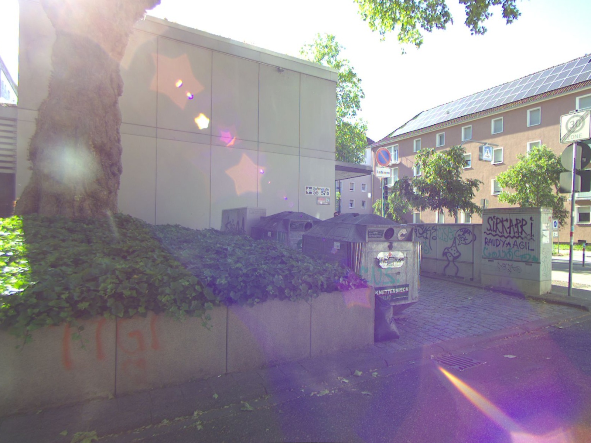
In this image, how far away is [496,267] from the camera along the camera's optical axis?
857 cm

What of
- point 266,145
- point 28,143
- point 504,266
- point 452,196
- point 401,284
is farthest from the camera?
point 452,196

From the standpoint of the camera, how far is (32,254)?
13.3 ft

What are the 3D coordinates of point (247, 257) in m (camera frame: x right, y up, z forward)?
(-0.54, -0.40, 4.15)

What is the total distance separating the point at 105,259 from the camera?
3.66 meters

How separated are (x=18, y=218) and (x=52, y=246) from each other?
166cm

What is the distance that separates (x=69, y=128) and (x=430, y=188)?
14819 millimetres

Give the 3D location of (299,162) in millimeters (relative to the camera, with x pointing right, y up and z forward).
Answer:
(176, 2134, 13708)

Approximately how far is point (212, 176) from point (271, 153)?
231 cm

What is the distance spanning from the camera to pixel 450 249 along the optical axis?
389 inches

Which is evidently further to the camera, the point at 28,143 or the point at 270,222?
the point at 270,222

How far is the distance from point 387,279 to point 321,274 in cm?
157

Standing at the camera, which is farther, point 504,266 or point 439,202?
point 439,202

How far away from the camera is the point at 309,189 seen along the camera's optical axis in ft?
45.6

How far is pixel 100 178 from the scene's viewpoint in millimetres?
6487

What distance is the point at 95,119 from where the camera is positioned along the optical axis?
634cm

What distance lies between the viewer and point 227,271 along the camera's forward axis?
3899mm

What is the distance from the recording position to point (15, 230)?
5044 millimetres

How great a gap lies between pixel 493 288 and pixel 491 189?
30.2m

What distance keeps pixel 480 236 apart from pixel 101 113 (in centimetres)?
866

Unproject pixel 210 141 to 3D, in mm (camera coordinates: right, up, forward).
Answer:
(-2764, 2534, 12113)

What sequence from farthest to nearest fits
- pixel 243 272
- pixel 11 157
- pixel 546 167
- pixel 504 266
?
pixel 546 167, pixel 11 157, pixel 504 266, pixel 243 272

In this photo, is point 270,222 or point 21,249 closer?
point 21,249
